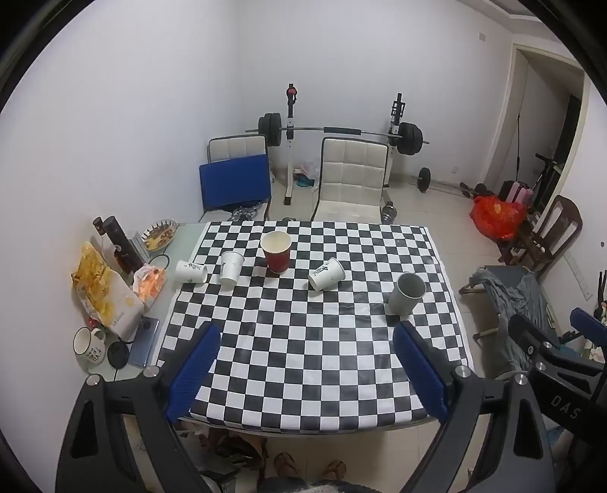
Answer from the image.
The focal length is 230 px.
Depth reading at the red paper cup located at x=276, y=251, in cm? Roughly is fine.
Answer:
about 62 centimetres
What's the camera's distance to the white paper cup located at x=326, y=273, in cm? Roughly is fine.
Answer:
about 63 centimetres
Please tell me the depth of the blue-backed chair located at x=236, y=181 as seen from the camera. Measure in cm. Roughly is fine.
Answer:
about 135 centimetres
Is the spot at pixel x=224, y=110 at less than 70 centimetres from the camera? Write 1 for yes and 0 for no.
Answer:
0
What's the difference between how far the white chair located at x=350, y=178 is and how far the dark bottle located at x=121, y=244 is from the camera, in cm? Roughly is fine.
Answer:
about 80 centimetres
How far is the blue-backed chair located at x=236, y=181 from the phone located at x=143, y=341, in cm? Roughly is fine.
Answer:
about 109 centimetres
Is the spot at pixel x=338, y=269 located more distant from the camera compared to the spot at pixel x=408, y=81? Write 1 for yes and 0 for no.
Answer:
0
Which one is deeper in the image, the spot at pixel x=288, y=154 or the checkered table located at x=303, y=360?
Answer:
the spot at pixel x=288, y=154
